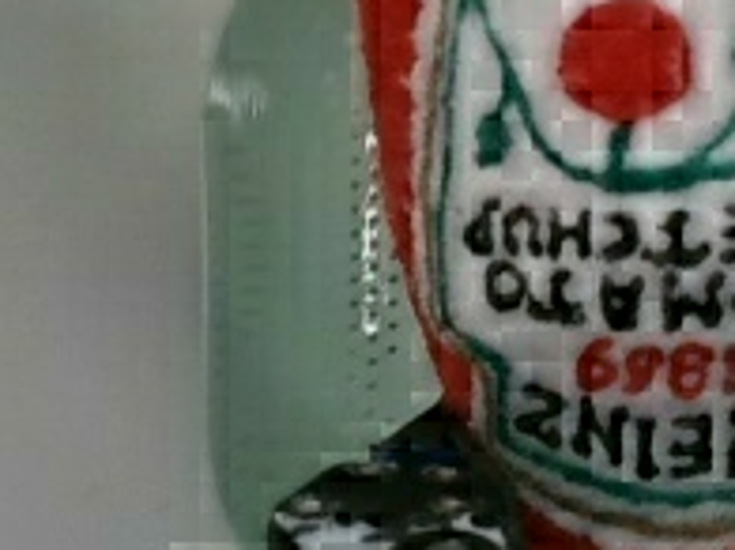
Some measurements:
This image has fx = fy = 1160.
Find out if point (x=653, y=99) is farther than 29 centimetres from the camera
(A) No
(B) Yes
(A)
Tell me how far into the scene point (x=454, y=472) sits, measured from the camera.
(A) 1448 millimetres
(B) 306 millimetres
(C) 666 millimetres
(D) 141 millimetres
(D)
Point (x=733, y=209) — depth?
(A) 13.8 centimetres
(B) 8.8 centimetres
(A)
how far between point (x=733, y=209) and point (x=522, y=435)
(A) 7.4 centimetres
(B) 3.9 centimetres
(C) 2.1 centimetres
(B)
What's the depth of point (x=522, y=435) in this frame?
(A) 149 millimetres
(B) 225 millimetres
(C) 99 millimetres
(A)
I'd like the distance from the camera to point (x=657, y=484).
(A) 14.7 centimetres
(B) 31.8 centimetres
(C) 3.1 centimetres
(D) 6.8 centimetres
(A)
